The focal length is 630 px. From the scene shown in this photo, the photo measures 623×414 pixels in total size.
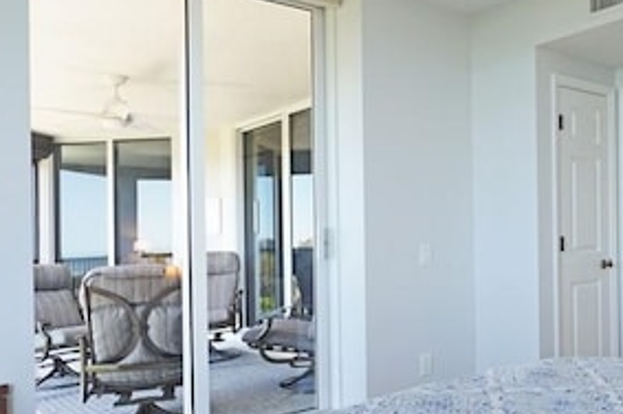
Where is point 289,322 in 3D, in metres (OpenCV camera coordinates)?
(-0.11, 0.73, 3.99)

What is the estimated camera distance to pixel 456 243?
3.94m

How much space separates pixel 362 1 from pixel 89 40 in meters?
1.60

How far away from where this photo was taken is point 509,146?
12.5 feet

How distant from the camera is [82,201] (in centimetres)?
389

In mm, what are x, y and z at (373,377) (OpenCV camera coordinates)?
(359, 967, 3503)

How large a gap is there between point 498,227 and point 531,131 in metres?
0.63

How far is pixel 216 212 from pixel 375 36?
1.36 metres

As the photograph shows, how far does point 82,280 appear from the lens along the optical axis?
11.6 ft

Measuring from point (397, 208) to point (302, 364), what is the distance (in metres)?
1.16

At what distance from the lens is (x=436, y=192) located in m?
3.88

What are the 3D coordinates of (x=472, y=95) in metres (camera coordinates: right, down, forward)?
(1.07, -0.73, 4.10)

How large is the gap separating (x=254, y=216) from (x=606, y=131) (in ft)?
7.97

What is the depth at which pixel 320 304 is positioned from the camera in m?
3.78

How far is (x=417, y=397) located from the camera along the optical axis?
161 cm

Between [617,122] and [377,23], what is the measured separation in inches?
72.7

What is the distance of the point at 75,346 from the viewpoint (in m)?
3.84

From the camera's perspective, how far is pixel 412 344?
3.67 metres
